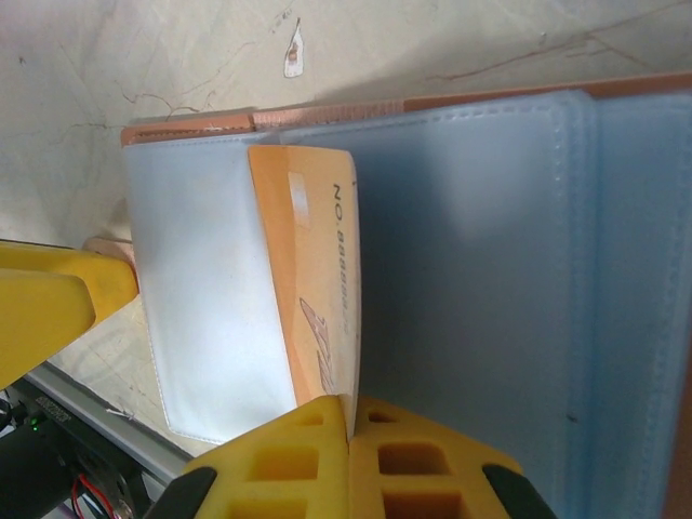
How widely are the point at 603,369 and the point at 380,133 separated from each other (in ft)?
0.175

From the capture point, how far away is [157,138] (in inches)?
4.86

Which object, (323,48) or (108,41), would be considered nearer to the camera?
(323,48)

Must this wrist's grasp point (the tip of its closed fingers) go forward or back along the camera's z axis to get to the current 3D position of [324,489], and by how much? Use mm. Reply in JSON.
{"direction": "back", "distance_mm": 35}

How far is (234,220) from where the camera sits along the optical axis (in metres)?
0.109

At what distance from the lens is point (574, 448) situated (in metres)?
0.073

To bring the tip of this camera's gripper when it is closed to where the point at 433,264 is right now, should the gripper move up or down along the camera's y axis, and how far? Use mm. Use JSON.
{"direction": "up", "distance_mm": 34}

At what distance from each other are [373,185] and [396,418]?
0.143 ft

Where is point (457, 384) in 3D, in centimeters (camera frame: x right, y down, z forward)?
(2.3, 2.4, 8.3)

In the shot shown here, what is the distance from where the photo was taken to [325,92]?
9.1 cm

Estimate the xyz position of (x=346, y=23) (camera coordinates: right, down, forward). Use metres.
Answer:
(0.001, -0.047, 0.083)

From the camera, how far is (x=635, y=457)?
69 mm

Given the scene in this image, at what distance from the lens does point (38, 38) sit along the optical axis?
0.493 ft

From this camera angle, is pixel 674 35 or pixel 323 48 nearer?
pixel 674 35

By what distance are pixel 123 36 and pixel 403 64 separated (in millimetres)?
92

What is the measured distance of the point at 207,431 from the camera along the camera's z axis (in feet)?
0.483

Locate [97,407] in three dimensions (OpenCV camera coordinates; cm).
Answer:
(-15.1, 9.1, 26.1)

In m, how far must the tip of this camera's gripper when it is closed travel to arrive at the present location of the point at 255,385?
0.043

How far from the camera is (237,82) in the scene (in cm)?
10.4

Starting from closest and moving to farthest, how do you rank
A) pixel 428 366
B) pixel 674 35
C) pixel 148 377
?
1. pixel 674 35
2. pixel 428 366
3. pixel 148 377

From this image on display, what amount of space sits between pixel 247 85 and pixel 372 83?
3.5 centimetres

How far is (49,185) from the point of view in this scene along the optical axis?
188mm

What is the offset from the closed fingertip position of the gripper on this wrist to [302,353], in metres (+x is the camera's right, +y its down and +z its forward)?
(-0.011, -0.013, 0.009)

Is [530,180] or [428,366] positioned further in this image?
[428,366]

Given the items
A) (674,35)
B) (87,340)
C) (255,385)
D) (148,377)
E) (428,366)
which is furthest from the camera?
(87,340)

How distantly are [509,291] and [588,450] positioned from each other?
0.031m

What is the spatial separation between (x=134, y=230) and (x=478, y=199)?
110 millimetres
